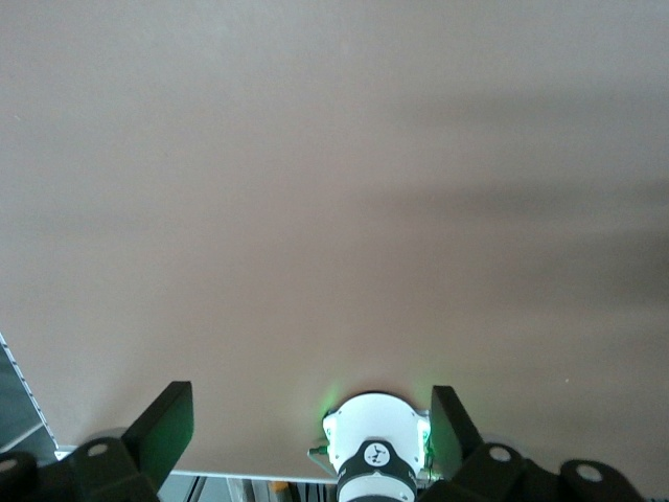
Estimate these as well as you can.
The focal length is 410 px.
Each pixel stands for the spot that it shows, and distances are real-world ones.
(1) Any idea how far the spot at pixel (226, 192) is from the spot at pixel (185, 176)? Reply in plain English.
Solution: The estimated distance from the spot at pixel (185, 176) to the spot at pixel (226, 192) is 2.3 inches.
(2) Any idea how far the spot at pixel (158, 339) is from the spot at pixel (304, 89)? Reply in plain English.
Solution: The estimated distance from the spot at pixel (304, 89) to the spot at pixel (158, 339) is 18.4 inches.
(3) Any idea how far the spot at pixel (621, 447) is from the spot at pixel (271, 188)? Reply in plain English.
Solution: The estimated distance from the spot at pixel (271, 188) to the spot at pixel (621, 447) is 29.2 inches.
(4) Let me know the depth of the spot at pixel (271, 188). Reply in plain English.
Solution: The spot at pixel (271, 188) appears at a camera distance of 21.4 inches.
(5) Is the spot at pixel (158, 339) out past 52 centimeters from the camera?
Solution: yes
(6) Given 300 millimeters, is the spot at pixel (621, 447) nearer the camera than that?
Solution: no
